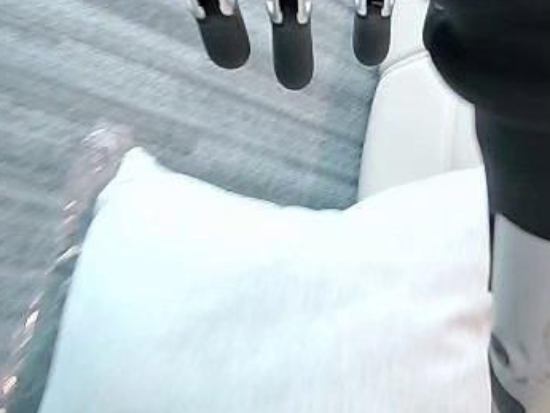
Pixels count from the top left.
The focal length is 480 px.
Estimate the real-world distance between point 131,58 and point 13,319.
28.9 cm.
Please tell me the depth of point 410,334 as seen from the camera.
28.2 cm.
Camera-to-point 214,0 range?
15.5 cm.
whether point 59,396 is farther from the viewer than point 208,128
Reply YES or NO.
NO.
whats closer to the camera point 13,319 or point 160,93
Point 13,319.
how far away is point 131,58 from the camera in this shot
57.9 cm.
